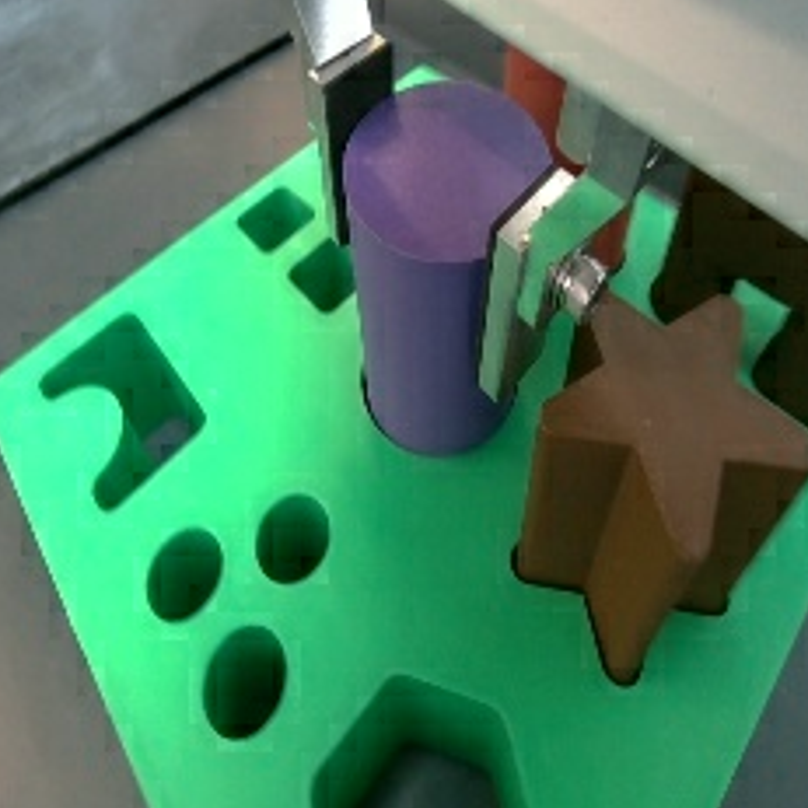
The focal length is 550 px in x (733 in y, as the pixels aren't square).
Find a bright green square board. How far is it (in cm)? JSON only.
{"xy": [410, 624], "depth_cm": 14.4}
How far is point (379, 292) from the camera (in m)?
0.13
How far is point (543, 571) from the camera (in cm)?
14.3
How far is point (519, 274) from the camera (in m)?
0.11
